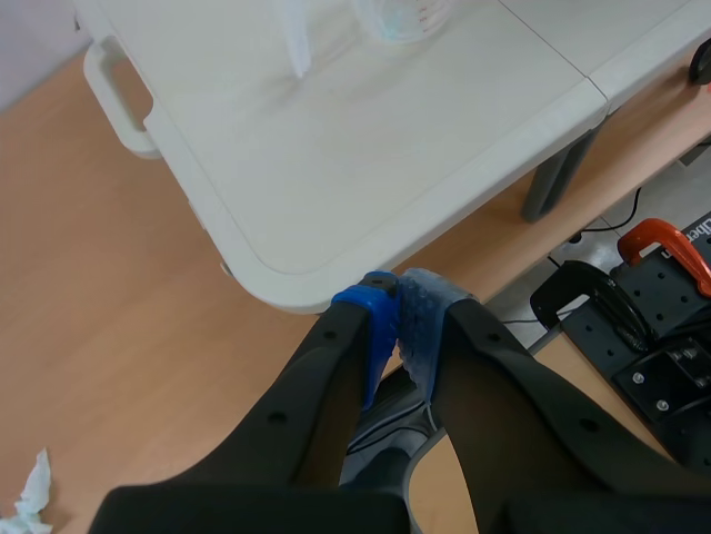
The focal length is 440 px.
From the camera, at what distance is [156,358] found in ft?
1.806

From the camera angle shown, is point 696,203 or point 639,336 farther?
point 696,203

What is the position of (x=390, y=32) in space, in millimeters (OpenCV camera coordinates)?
(23, -180, 321)

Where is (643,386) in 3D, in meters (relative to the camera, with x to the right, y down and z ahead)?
(0.265, 0.103, 0.403)

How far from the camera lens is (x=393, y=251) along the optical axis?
11.43 inches

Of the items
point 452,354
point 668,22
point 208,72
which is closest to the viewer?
point 452,354

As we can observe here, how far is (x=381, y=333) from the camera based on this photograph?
115 millimetres

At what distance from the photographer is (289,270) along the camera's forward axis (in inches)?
11.68

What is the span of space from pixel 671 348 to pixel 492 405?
1.314ft

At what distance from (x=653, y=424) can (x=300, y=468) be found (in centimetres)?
45.3

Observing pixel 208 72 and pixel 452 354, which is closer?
pixel 452 354

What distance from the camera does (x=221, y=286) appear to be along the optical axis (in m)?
0.557

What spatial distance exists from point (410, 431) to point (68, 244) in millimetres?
822

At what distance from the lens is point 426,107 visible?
309 millimetres

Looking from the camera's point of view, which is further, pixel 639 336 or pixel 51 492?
pixel 51 492

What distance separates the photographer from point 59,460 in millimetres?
541

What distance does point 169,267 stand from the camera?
579mm

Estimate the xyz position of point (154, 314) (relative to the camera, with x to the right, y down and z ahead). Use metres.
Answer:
(-0.266, 0.050, 0.566)

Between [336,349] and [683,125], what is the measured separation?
0.567 meters

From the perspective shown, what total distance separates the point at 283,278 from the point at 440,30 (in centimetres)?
21.6

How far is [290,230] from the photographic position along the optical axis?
303mm

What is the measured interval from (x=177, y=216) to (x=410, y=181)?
413mm

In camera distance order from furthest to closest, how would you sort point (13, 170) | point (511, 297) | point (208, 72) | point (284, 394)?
1. point (511, 297)
2. point (13, 170)
3. point (208, 72)
4. point (284, 394)
